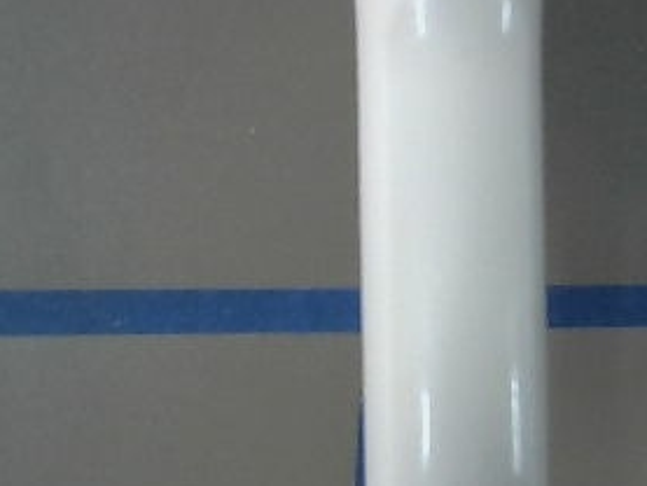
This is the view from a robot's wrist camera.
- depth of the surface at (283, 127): 0.21 metres
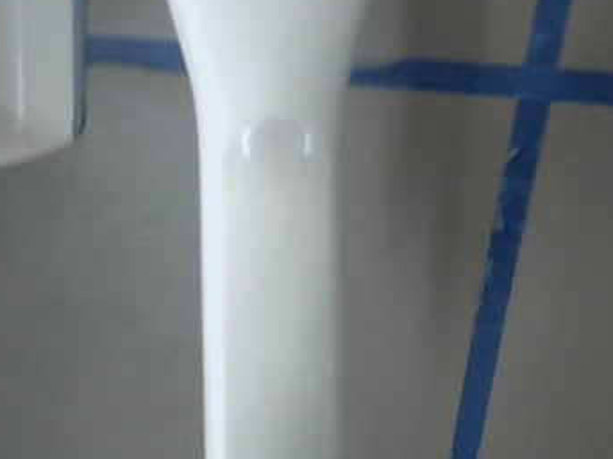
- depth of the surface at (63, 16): 0.26 metres
